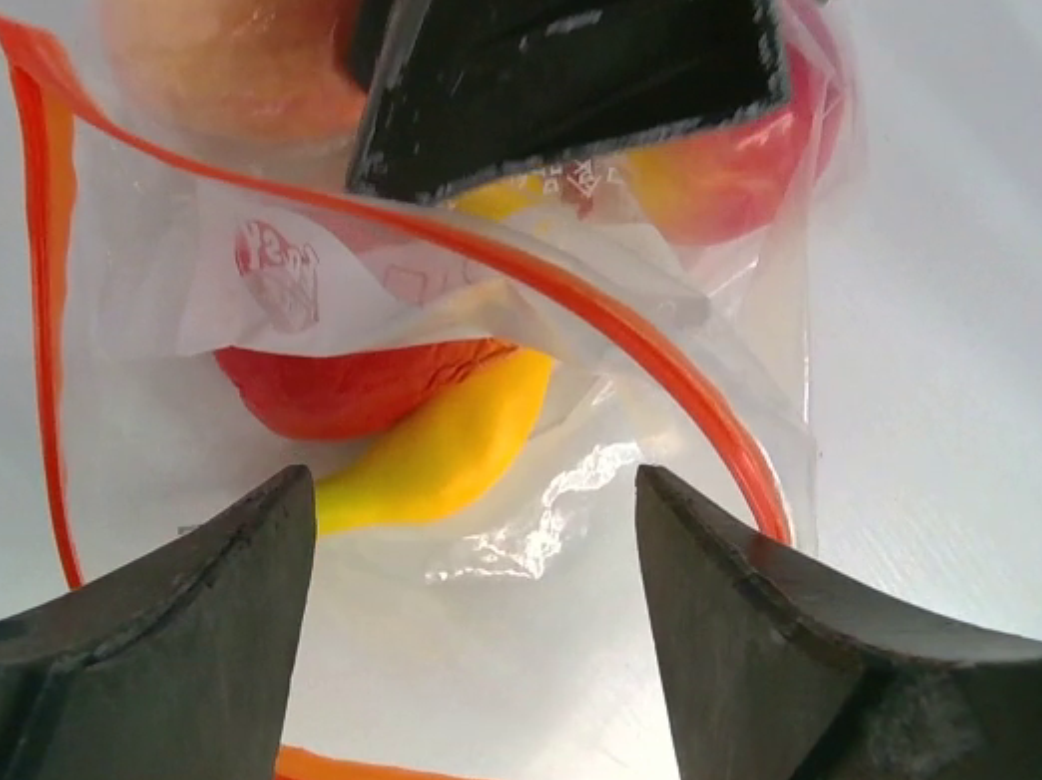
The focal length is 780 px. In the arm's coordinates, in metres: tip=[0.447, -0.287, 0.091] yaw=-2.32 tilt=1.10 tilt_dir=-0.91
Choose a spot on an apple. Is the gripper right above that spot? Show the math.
Apple: at (228, 10)
Going straight down, the gripper lands at: (424, 502)
Gap right in the picture: about -0.053 m
Gap up in the picture: about 0.134 m
Picture right, in the arm's axes = (cos(yaw), sin(yaw)) = (cos(-2.32), sin(-2.32)) = (-0.681, -0.732)
Picture up, in the arm's axes = (-sin(yaw), cos(yaw)) = (0.732, -0.681)
Move = gap right * picture right + gap up * picture up = -0.053 * (-0.681, -0.732) + 0.134 * (0.732, -0.681) = (0.134, -0.052) m
New position = tip + move = (0.447, -0.287) + (0.134, -0.052) = (0.581, -0.339) m
Length of the move = sqrt(0.134^2 + (-0.052)^2) = 0.144 m
Lined up (within 0.02 m)? 0.144 >= 0.02, so no
